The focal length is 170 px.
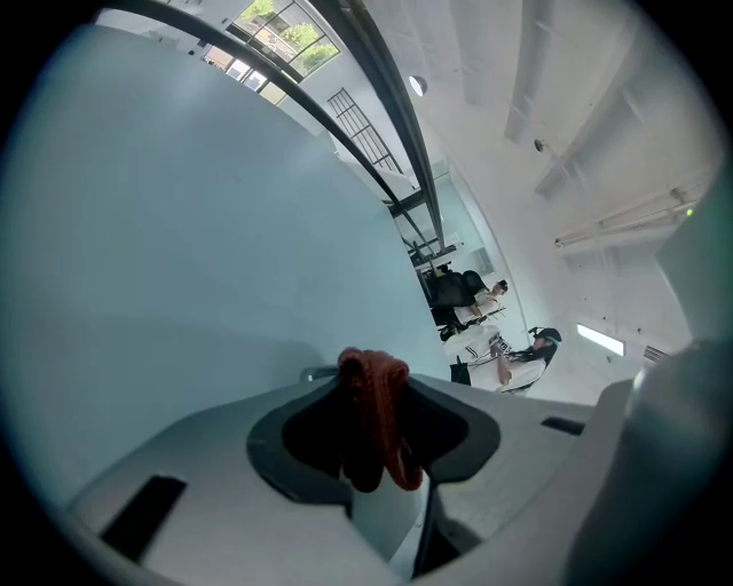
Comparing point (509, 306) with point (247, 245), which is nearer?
point (247, 245)

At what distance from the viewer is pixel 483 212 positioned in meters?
3.171

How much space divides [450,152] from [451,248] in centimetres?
236.7

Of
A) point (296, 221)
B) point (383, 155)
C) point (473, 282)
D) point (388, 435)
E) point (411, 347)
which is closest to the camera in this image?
point (388, 435)

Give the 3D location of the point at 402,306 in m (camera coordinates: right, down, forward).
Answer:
(0.075, 0.036, 0.376)

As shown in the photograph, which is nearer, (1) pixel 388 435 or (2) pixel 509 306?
(1) pixel 388 435

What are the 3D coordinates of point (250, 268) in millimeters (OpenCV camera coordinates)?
(-83, -15, 107)

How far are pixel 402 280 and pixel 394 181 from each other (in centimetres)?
303.6

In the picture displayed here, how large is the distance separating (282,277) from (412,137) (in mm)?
715

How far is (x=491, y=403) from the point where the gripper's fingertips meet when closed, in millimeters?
70

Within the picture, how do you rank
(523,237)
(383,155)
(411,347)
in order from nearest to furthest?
(411,347), (523,237), (383,155)

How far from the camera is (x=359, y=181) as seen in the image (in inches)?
19.45

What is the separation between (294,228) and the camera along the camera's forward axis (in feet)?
0.536

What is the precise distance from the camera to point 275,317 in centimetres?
11.1

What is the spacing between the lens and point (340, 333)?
0.164 metres

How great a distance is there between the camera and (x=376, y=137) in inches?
157.23

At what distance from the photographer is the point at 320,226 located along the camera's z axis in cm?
20.6

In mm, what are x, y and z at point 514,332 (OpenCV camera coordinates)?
(3303, 969, 3159)

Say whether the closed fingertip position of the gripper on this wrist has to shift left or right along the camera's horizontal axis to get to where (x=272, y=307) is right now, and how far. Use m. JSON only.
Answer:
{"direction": "left", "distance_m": 0.075}

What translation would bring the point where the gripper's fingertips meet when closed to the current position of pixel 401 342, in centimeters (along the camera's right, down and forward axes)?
(4.9, 3.9, 17.8)

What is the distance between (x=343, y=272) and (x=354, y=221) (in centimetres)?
15.5

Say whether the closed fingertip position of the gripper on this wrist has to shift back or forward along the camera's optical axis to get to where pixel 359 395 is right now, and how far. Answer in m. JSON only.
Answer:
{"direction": "back", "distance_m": 0.028}

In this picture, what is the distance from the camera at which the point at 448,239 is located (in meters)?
4.827

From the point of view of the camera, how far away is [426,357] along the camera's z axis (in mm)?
398

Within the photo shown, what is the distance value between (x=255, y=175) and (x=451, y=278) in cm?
161.5

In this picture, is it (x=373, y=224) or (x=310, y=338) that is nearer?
(x=310, y=338)

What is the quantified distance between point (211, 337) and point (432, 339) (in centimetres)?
57.1
